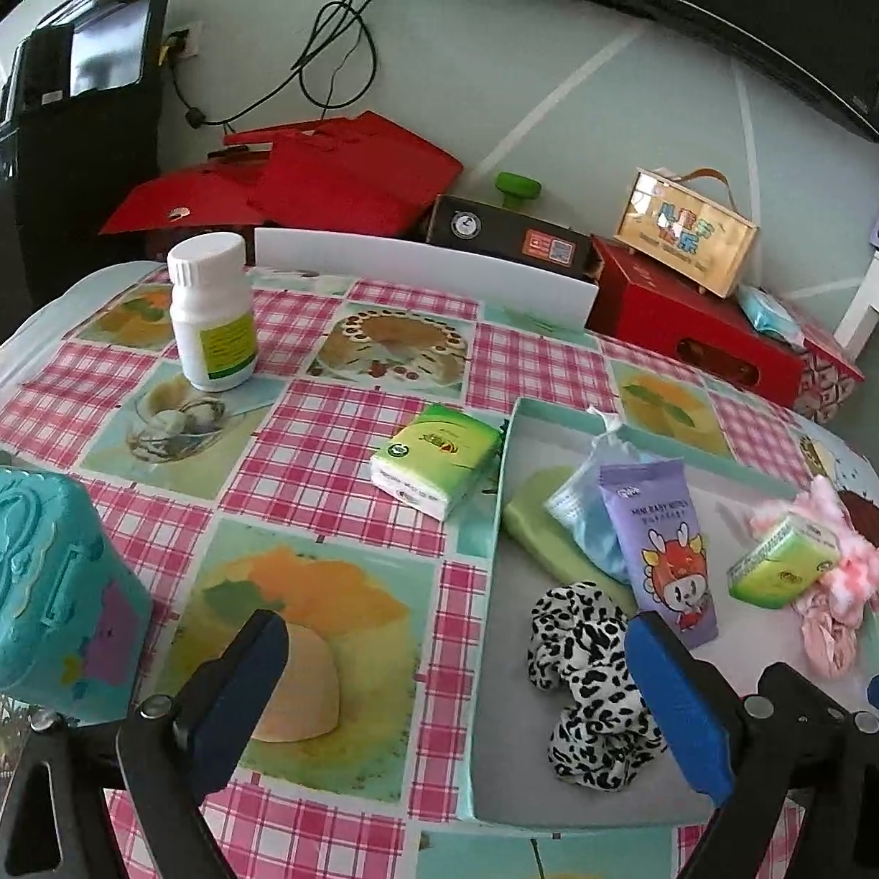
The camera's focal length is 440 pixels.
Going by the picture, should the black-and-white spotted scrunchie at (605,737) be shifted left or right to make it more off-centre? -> right
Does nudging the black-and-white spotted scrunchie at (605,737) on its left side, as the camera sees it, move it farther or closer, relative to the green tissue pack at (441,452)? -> farther
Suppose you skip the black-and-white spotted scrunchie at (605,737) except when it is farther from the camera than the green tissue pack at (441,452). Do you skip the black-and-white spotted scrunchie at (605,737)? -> yes
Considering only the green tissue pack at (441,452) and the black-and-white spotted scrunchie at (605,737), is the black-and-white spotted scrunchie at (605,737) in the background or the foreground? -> the foreground
